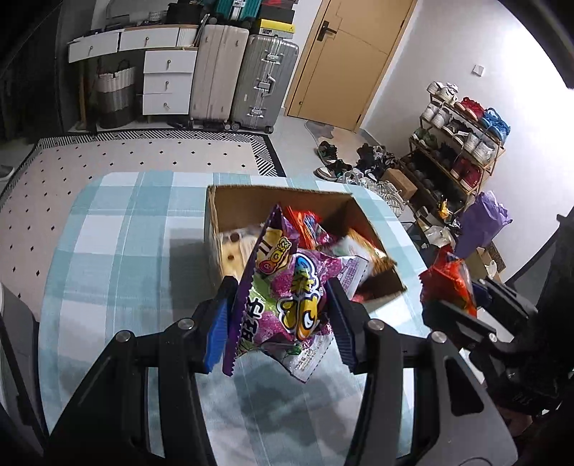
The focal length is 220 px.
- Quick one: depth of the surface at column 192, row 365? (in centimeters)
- 6 centimeters
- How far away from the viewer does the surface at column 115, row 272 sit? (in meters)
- 0.26 meters
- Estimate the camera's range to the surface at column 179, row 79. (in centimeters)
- 128 centimeters
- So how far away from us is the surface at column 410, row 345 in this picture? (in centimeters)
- 6 centimeters
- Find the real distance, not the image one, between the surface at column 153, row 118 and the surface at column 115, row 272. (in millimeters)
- 1856 millimeters
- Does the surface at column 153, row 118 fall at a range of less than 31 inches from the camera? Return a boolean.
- false
